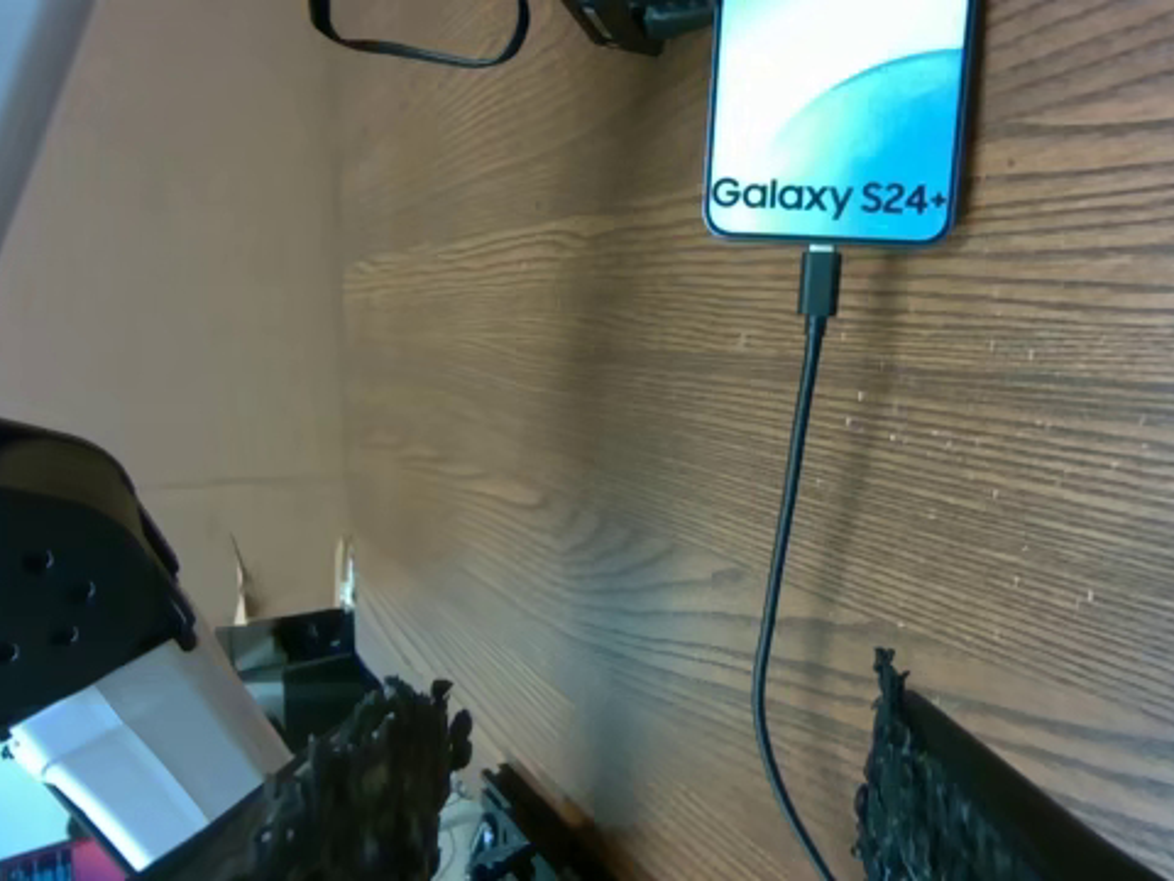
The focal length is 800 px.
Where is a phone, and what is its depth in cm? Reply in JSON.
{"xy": [837, 84], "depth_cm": 23.9}
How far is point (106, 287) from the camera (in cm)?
72.0
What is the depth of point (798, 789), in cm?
32.1
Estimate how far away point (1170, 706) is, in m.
0.206
